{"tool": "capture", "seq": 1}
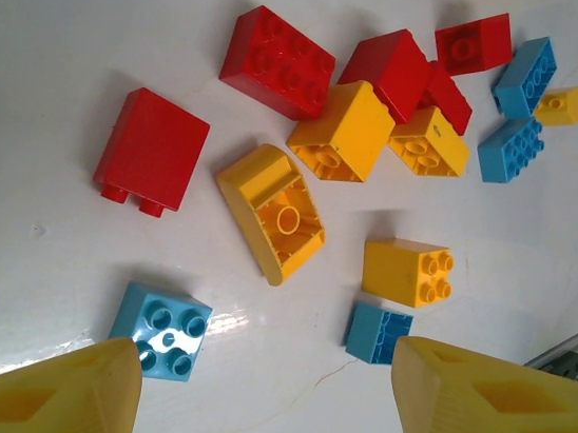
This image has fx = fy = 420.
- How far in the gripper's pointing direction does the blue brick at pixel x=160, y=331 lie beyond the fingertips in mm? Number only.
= 53
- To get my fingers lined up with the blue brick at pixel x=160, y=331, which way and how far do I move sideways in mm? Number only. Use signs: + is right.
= -40
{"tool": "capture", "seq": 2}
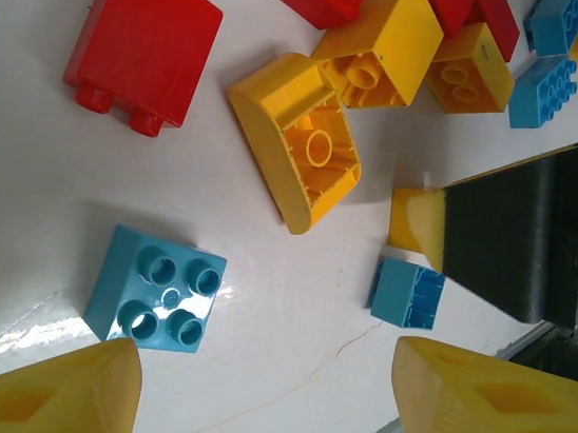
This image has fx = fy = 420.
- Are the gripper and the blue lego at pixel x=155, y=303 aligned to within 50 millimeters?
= Yep
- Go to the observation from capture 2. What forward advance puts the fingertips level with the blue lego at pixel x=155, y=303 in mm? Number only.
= 26
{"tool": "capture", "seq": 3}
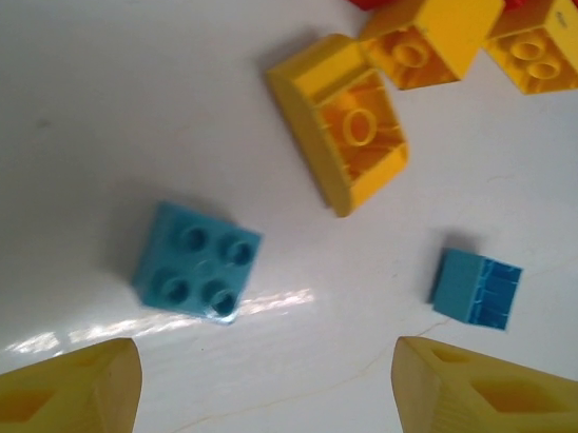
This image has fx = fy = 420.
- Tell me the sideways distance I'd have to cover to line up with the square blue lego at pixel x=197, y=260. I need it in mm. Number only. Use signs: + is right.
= -21
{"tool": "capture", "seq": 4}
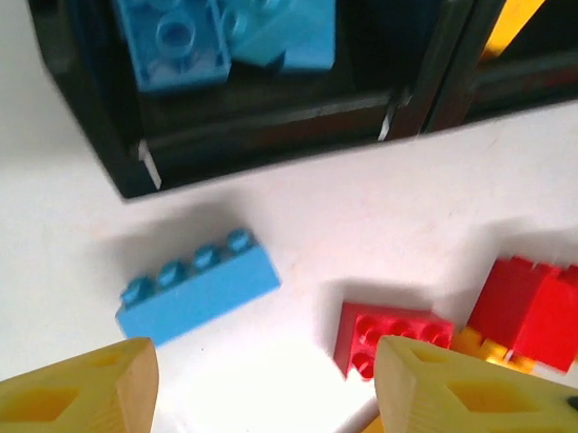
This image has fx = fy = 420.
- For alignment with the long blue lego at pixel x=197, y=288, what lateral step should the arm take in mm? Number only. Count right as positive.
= -26
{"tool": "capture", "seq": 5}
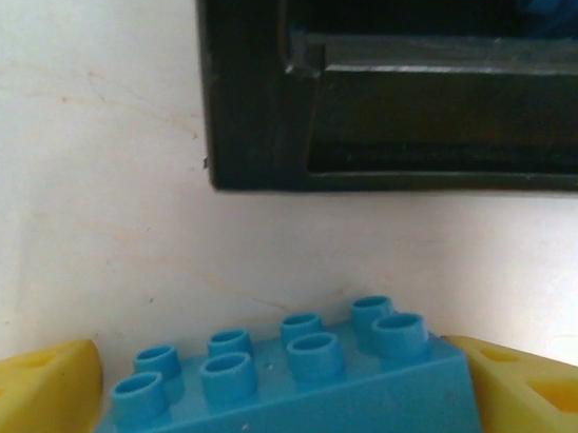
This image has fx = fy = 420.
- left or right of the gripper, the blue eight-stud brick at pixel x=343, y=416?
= right
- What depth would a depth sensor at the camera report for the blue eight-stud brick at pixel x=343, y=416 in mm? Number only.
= 66
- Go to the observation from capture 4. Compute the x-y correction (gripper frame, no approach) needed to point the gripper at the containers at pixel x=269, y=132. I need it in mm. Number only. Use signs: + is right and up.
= +2, +31
